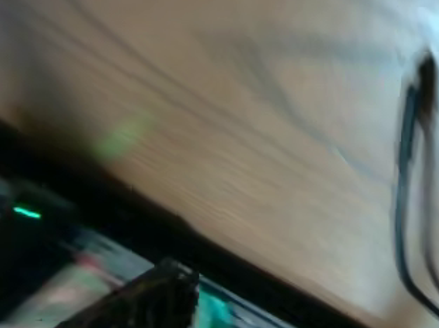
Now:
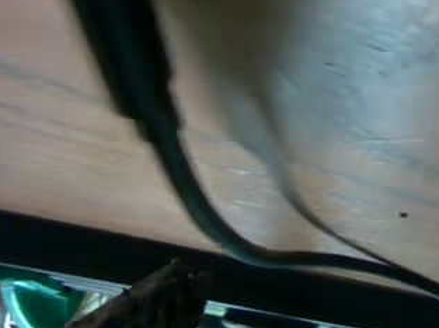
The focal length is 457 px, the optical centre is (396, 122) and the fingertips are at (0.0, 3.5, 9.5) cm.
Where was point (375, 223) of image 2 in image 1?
out of view
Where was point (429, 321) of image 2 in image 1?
out of view
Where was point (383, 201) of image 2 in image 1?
out of view
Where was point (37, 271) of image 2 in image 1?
[226, 292]
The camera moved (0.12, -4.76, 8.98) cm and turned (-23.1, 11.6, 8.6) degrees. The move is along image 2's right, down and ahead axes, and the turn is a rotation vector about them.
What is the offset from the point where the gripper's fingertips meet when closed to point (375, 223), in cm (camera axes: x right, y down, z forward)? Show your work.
Same point in image 1: out of view, so can't triangulate
Estimated depth ≈ 13.2 cm
Right of the camera = (x − centre x) × depth ÷ focal length = (375 − 396) × 13.2 ÷ 457 = -0.6 cm
Down from the camera = (y − centre y) × depth ÷ focal length = (223 − 122) × 13.2 ÷ 457 = 2.9 cm
Offset = (right, down, depth) − fingertips = (-0.6, 2.9, 13.2) − (0.0, 3.5, 9.5) = (-0.6, -0.6, 3.7) cm
If I closed now, would that point be between the fingertips? no
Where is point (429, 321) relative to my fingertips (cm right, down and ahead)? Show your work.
Same point in image 1: out of view, so can't triangulate
Estimated depth ≈ 21.4 cm
Right of the camera = (x − centre x) × depth ÷ focal length = (429 − 396) × 21.4 ÷ 457 = 1.5 cm
Down from the camera = (y − centre y) × depth ÷ focal length = (321 − 122) × 21.4 ÷ 457 = 9.3 cm
Offset = (right, down, depth) − fingertips = (1.5, 9.3, 21.4) − (0.0, 3.5, 9.5) = (1.5, 5.8, 11.9) cm
If I closed now, would that point be between the fingertips? no
